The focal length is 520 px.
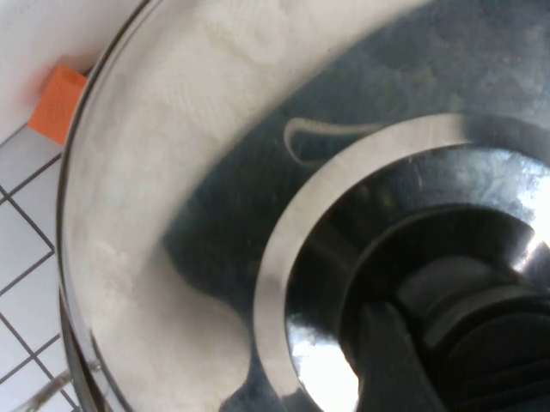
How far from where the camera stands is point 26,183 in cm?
27.4

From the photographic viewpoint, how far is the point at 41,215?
274mm

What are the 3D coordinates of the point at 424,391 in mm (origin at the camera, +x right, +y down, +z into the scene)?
(23, 26, 78)

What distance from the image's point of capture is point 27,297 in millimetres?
277

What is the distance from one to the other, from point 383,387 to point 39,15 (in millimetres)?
193

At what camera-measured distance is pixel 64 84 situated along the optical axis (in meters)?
0.246

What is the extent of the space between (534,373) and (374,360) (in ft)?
0.101

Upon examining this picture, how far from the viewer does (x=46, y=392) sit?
0.277m

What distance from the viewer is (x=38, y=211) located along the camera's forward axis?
0.273 m

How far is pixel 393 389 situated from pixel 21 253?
0.246m

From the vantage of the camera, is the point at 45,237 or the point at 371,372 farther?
the point at 45,237

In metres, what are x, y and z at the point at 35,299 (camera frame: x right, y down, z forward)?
(-0.124, 0.043, 0.277)

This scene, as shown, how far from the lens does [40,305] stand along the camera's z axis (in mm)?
277

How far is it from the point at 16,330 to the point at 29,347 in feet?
0.036

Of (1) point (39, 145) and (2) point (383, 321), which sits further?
(1) point (39, 145)

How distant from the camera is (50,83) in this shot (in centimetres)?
24.6

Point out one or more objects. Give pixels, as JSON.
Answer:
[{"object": "lid", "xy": [173, 215]}]
